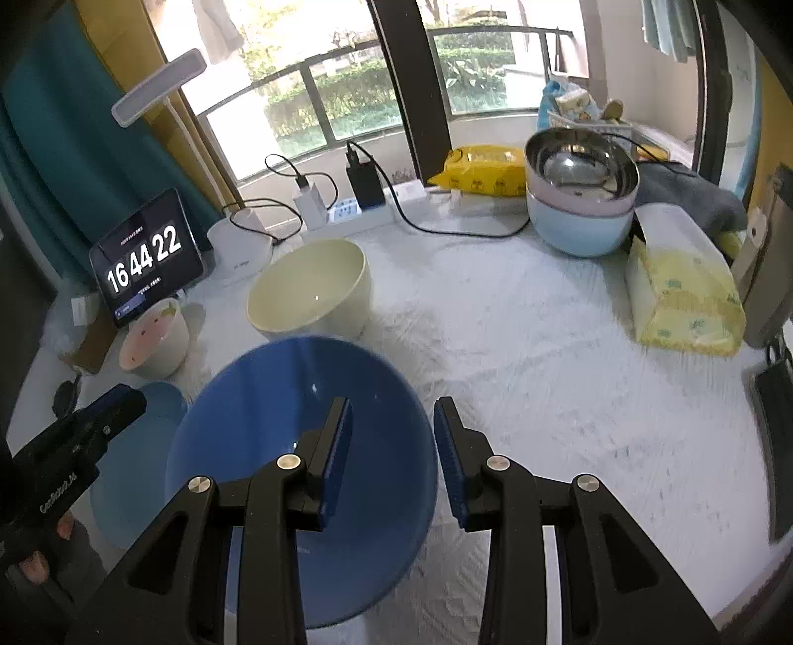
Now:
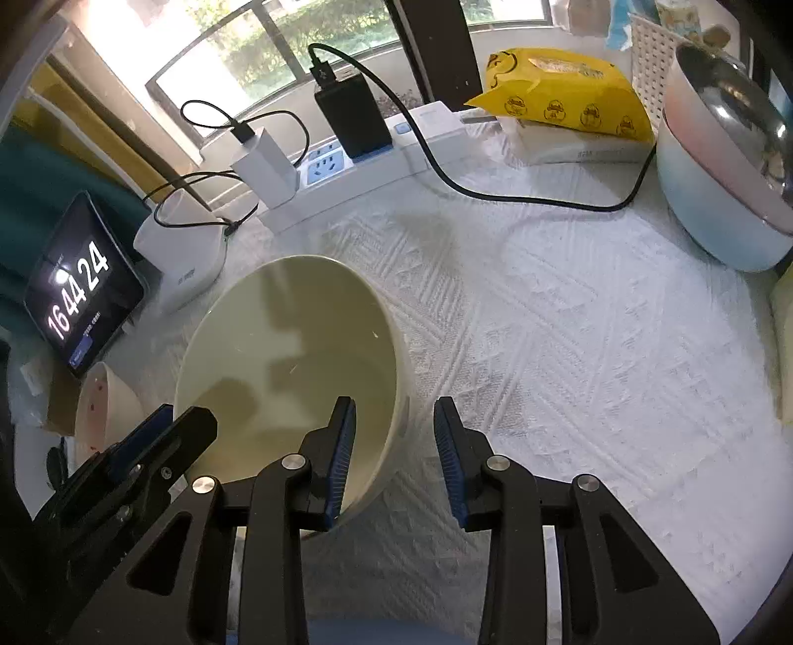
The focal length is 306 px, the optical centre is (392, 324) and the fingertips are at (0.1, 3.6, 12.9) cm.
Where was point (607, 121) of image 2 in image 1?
[510, 187]
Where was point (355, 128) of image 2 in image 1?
[365, 192]
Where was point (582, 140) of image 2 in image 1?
[493, 201]
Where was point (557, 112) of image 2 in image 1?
[478, 185]
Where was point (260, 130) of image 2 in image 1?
[312, 183]
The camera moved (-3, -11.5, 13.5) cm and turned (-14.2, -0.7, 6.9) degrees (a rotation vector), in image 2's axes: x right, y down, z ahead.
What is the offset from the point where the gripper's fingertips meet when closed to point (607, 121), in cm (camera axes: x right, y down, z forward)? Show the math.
Match in image 1: (510, 187)
Lens distortion: too large to triangulate
Depth ≈ 13.9 cm
Right of the camera ≈ 15.3 cm
Down from the camera ≈ -14.4 cm
From the fingertips = (right, down, depth) − fingertips = (15.3, -14.4, 13.9) − (0.1, 3.6, 12.9) = (15.2, -18.0, 1.0) cm
Would closing now pinch that exact spot? no
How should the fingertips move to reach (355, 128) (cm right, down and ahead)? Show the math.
Match in image 1: (365, 192)
Lens distortion: too large to triangulate
Depth ≈ 19.0 cm
Right of the camera ≈ -2.7 cm
Down from the camera ≈ -14.3 cm
From the fingertips = (right, down, depth) − fingertips = (-2.7, -14.3, 19.0) − (0.1, 3.6, 12.9) = (-2.8, -17.9, 6.1) cm
Would closing now pinch that exact spot? no
